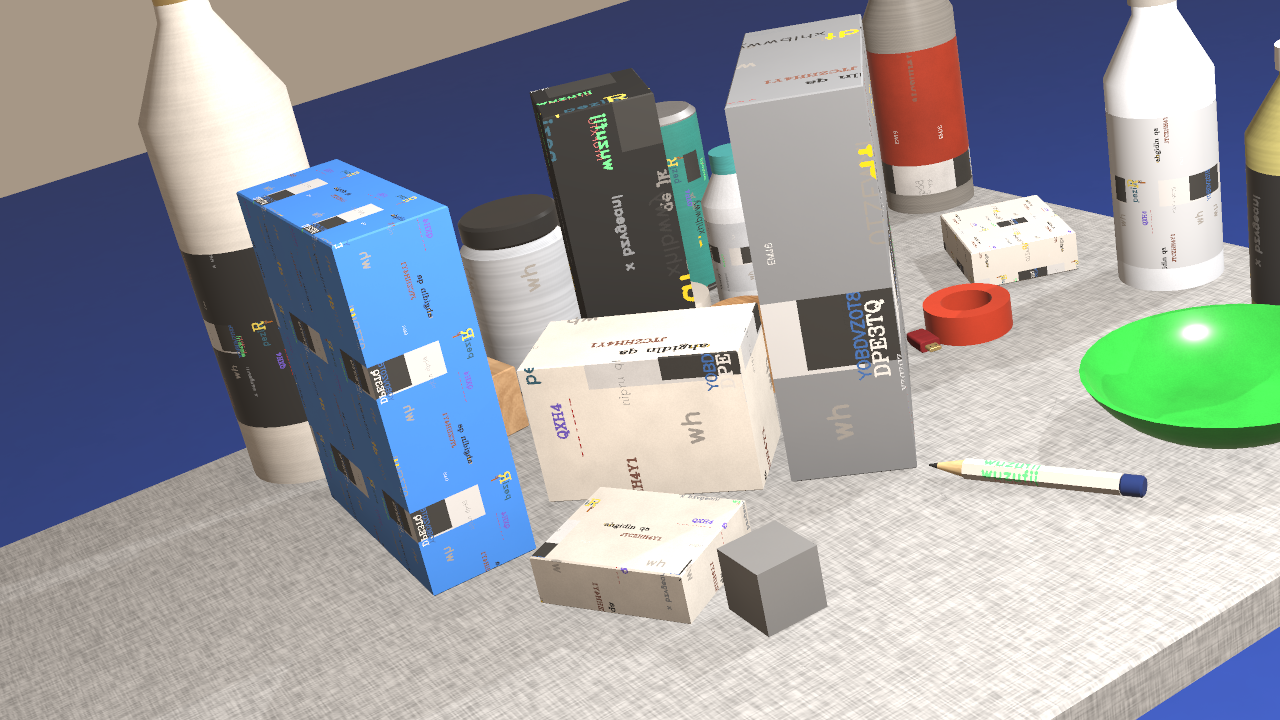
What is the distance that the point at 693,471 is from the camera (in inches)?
33.13

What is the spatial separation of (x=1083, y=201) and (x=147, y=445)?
1.85 meters

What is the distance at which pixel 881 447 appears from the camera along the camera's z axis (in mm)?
823

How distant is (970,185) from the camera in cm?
118.8

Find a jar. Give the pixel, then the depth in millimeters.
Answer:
(516,273), 971 millimeters

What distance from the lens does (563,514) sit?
0.86 meters

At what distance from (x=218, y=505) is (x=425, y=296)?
0.28 metres

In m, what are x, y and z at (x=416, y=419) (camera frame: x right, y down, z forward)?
(-0.112, 0.030, 0.771)

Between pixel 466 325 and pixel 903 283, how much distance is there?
39.8 cm

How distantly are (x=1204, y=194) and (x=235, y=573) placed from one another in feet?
2.03

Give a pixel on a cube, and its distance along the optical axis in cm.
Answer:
(772,577), 70.1 cm

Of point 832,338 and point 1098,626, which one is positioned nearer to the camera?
point 1098,626

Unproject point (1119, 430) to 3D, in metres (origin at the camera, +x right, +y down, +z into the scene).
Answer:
(0.255, 0.037, 0.820)

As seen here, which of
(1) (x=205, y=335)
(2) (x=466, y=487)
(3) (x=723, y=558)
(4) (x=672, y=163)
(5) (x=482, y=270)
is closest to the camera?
(3) (x=723, y=558)

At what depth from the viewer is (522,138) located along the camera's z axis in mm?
4360

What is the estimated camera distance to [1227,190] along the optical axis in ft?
9.66

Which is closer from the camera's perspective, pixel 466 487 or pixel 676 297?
pixel 466 487

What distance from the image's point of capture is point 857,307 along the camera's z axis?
79.1cm

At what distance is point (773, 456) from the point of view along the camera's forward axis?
868 millimetres
